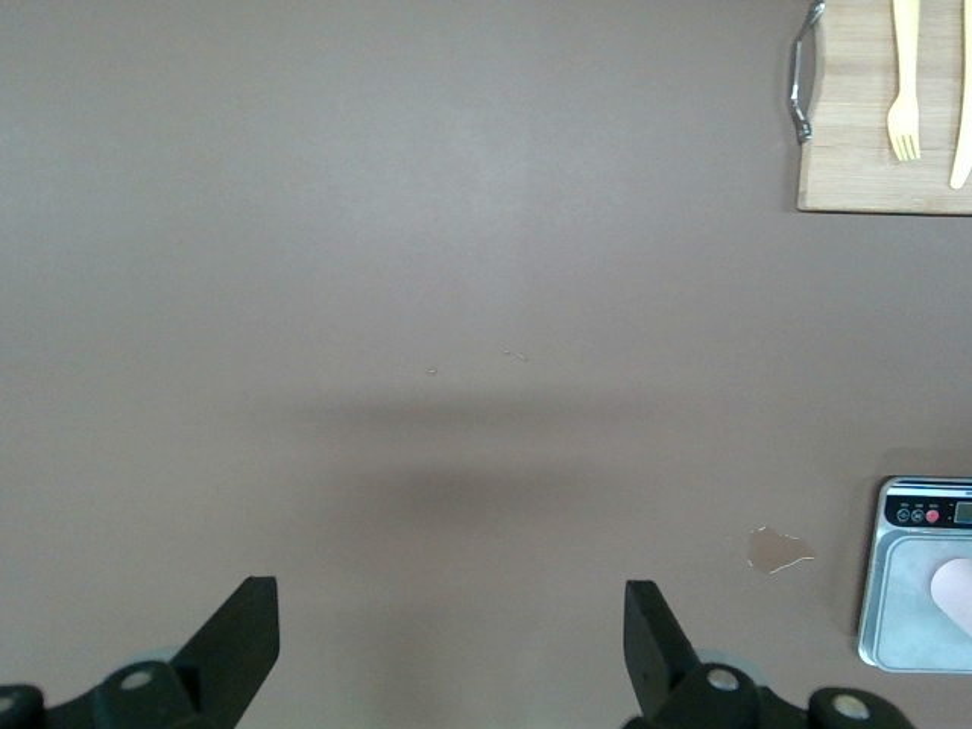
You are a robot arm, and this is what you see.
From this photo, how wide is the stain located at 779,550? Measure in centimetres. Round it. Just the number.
6
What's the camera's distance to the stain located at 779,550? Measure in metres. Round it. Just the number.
0.60
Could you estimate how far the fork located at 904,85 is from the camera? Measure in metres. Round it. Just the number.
0.51
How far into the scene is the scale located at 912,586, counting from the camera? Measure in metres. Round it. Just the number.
0.57
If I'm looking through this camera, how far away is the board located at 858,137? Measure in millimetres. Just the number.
526
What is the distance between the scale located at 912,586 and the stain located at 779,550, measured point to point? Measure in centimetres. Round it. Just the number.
12
